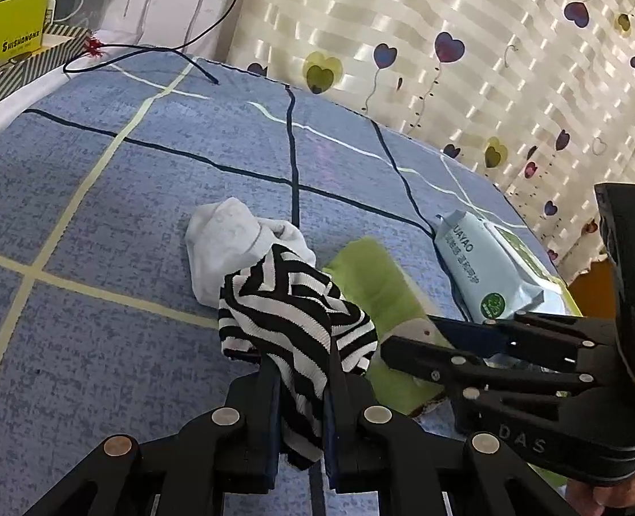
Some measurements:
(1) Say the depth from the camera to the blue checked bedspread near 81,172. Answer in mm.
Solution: About 209 mm
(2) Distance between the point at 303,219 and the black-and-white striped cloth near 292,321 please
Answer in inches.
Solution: About 7.3 in
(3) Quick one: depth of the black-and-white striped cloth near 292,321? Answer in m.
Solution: About 0.110 m
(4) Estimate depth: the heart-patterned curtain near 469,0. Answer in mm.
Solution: About 502 mm
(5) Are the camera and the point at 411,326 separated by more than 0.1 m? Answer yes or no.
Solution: Yes
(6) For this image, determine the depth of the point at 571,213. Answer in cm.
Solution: About 88.4 cm
